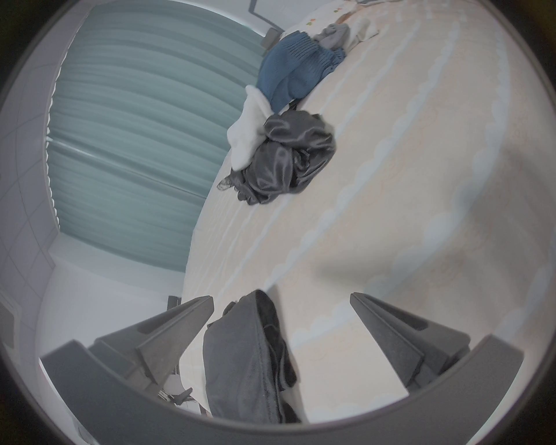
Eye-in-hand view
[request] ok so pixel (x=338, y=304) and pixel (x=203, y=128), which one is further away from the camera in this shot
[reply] pixel (x=203, y=128)
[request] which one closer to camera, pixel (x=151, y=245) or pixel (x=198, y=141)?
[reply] pixel (x=198, y=141)
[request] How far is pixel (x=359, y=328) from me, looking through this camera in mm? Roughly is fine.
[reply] 84
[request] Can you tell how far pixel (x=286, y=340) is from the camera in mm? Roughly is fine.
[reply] 133
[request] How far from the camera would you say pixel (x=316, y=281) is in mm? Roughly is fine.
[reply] 131
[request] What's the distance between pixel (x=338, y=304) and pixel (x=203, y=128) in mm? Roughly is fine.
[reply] 1605
